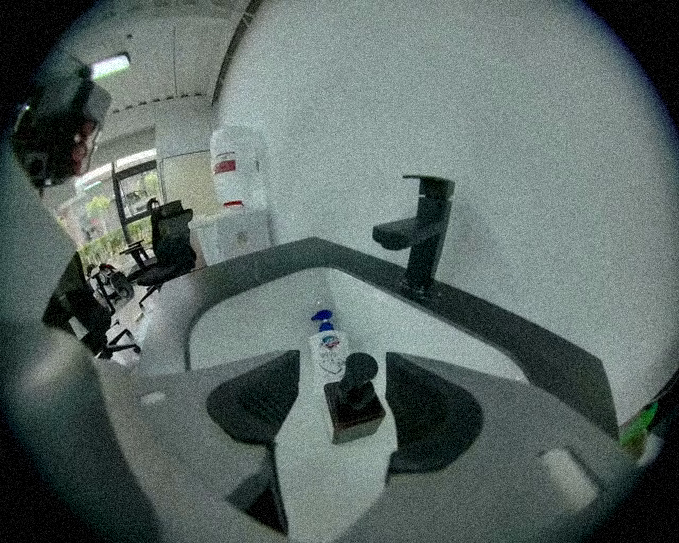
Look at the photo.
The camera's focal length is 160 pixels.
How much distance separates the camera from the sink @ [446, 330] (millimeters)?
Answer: 203
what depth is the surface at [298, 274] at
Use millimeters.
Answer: 352
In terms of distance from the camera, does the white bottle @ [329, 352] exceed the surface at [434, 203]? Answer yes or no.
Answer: yes
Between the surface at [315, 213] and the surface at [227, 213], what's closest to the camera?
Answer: surface at [315, 213]
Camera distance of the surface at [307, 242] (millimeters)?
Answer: 498
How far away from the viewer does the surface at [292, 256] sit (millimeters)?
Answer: 404
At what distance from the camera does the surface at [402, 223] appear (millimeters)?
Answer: 178
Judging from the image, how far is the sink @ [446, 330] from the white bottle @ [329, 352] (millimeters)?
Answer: 194
